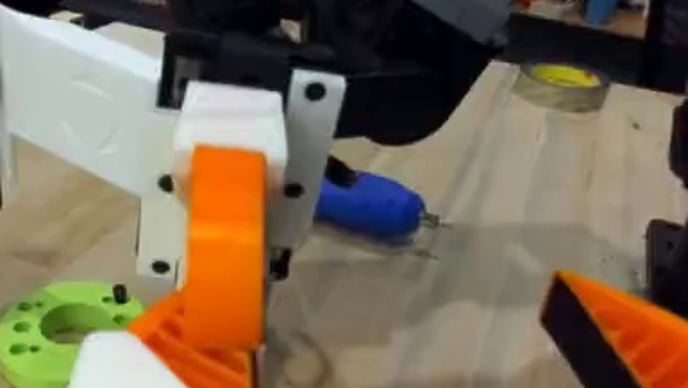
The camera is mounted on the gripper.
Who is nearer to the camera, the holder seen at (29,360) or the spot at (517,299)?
The holder seen at (29,360)

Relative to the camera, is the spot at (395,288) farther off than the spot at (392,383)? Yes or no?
Yes

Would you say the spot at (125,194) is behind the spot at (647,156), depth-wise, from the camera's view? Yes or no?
No

